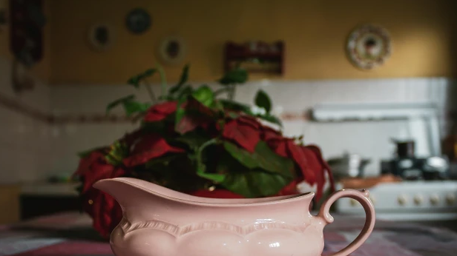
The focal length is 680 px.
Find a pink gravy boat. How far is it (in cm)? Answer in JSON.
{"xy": [222, 240], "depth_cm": 50.0}
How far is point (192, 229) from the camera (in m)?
0.51
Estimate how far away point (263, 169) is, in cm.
66.3
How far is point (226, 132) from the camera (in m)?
0.65
